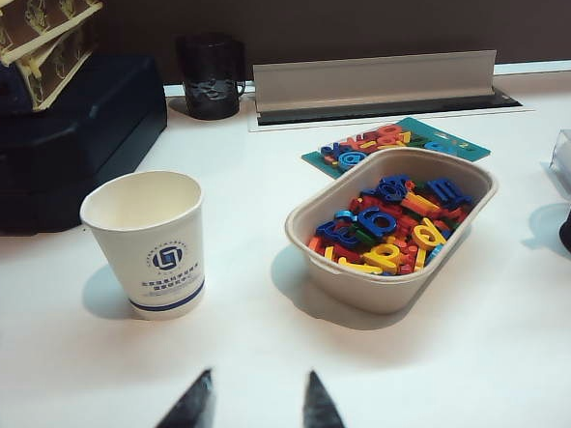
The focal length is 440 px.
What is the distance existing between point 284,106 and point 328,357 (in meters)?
0.452

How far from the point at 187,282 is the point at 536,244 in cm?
28.2

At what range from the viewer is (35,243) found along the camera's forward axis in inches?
15.55

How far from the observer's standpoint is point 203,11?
61.4cm

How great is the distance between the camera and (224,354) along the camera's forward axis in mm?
285

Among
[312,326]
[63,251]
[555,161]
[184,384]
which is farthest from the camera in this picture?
[555,161]

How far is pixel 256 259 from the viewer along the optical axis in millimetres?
362

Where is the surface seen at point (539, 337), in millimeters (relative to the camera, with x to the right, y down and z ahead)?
(165, 81, 281)

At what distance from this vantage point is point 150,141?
537 millimetres

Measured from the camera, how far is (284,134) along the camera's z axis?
22.30 inches

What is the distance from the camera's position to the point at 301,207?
0.331 m

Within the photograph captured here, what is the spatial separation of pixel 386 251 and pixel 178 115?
0.423 metres

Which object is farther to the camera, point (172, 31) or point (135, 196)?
point (172, 31)

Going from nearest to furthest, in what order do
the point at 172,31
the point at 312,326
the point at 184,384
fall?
the point at 184,384 < the point at 312,326 < the point at 172,31

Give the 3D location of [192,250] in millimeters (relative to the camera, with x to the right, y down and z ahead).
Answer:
(-61, 24, 291)

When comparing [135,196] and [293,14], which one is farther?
[293,14]

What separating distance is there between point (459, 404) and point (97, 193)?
25.7 cm

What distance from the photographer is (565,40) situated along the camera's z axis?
0.686m

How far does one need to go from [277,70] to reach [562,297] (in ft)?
1.558

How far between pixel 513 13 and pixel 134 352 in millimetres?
695

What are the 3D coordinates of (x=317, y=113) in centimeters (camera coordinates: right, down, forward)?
(4.6, -14.4, 62.5)

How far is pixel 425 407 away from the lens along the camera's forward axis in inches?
9.71
